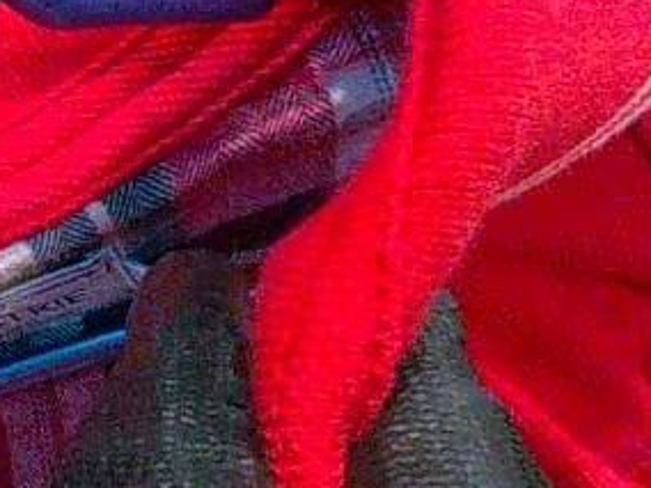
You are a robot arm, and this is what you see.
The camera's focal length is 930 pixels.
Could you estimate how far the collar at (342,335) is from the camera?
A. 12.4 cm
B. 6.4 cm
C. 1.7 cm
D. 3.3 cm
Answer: B
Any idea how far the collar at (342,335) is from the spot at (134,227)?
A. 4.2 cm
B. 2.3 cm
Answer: A
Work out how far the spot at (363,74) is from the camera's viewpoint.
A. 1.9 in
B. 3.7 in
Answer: B
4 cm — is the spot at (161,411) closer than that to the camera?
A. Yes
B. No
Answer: B
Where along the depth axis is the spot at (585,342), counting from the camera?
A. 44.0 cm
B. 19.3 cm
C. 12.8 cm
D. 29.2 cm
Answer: C
